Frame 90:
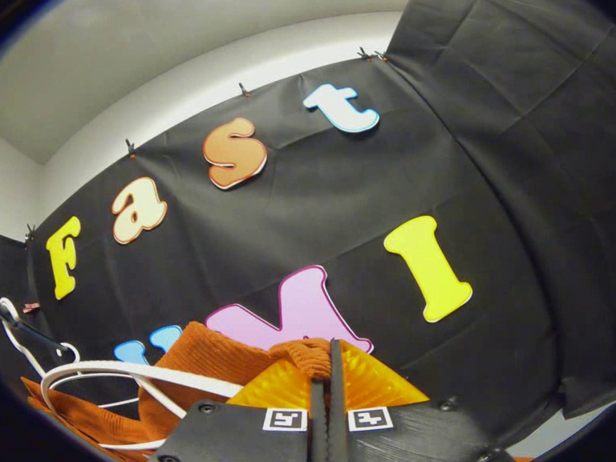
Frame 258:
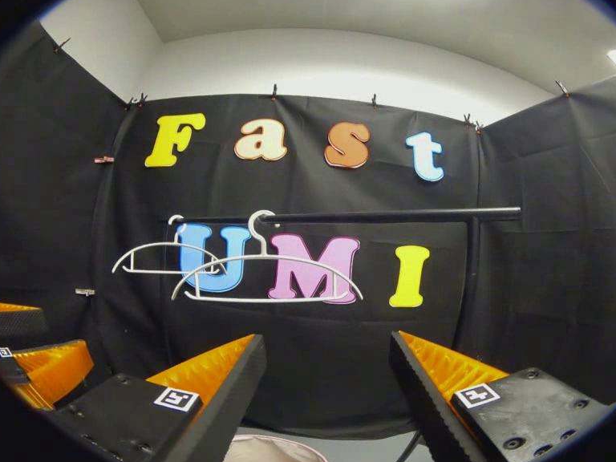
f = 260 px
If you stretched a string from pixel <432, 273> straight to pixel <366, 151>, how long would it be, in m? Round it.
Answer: 0.68
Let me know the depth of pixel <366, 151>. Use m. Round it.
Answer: 1.07
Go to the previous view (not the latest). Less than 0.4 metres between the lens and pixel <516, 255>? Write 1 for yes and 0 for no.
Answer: 0
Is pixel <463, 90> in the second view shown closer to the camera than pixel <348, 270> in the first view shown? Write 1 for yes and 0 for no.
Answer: 0
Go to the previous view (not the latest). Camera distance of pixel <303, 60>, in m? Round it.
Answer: 1.07
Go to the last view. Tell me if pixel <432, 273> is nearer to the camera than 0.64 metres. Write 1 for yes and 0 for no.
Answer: 0
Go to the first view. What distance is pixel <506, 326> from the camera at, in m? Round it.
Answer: 0.47
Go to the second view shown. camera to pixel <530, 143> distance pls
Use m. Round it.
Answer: 0.79
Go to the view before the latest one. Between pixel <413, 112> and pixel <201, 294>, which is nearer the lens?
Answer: pixel <201, 294>
